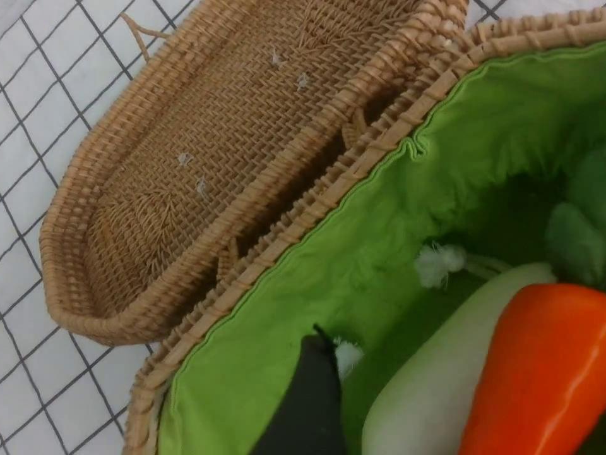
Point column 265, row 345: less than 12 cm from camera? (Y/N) N
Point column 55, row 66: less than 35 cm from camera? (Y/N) N
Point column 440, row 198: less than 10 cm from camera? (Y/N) N
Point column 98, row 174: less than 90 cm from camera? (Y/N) Y
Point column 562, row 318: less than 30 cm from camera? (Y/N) Y
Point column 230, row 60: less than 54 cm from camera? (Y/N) Y
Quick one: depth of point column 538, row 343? 21.6 cm
